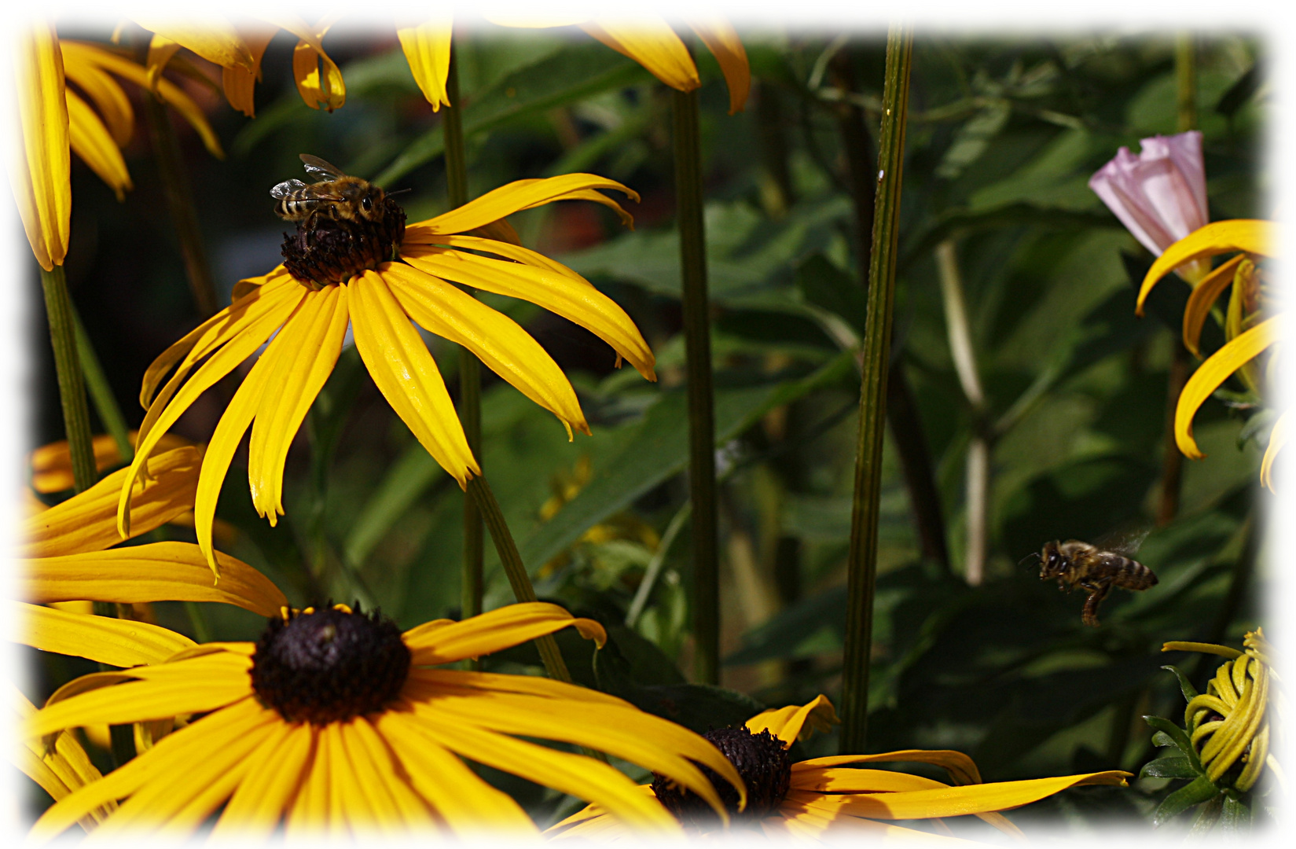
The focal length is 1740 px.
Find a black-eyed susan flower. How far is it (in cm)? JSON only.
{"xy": [365, 733], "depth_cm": 19.0}
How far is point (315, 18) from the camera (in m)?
0.235
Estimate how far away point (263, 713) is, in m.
0.195
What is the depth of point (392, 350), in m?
0.208
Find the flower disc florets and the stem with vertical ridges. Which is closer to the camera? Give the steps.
Flower disc florets: pixel (328, 664), depth: about 19.2 cm
Stem with vertical ridges: pixel (872, 398), depth: about 22.3 cm
Depths: 19.2 < 22.3
Answer: flower disc florets
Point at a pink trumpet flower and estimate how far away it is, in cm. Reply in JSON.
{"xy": [1159, 193], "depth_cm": 27.1}
